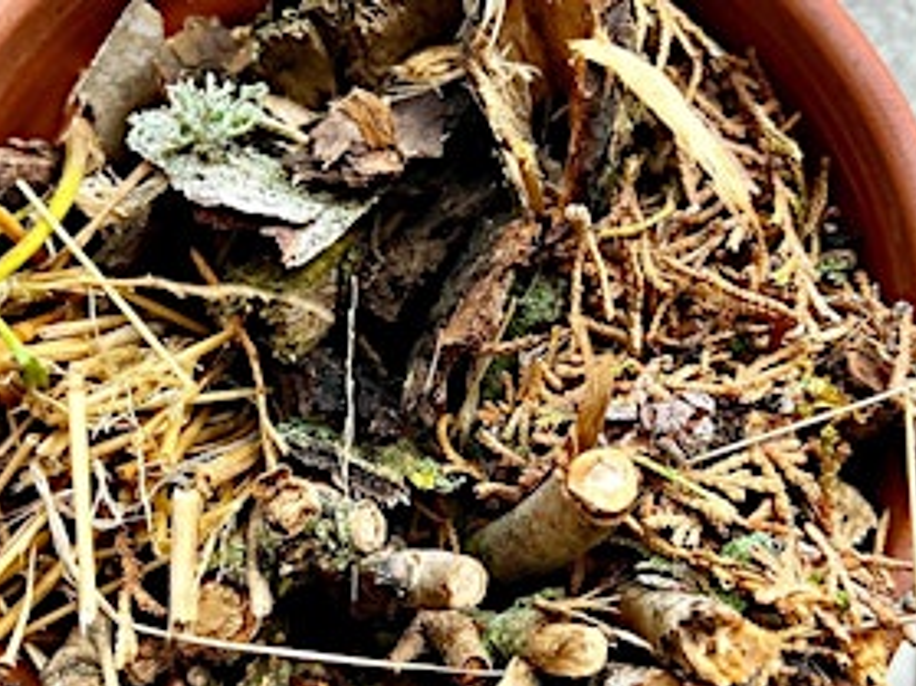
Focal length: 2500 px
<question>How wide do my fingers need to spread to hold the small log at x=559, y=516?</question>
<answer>17 mm.</answer>
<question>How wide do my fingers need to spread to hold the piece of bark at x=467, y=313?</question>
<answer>16 mm.</answer>
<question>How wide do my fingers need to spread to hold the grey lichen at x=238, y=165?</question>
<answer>25 mm.</answer>
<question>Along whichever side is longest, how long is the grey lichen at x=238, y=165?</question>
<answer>54 mm.</answer>
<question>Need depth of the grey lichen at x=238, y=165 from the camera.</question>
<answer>584 mm.</answer>
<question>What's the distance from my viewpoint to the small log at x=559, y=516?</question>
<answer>533 mm.</answer>
